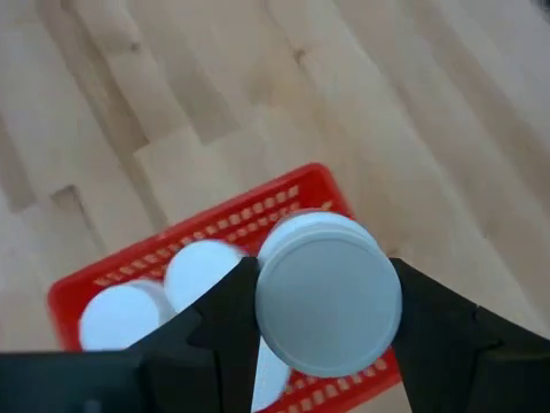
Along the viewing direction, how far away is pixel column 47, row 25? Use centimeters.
About 28.3cm
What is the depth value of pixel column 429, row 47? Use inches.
About 10.7in
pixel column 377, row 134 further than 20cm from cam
Yes
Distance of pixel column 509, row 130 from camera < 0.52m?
Yes
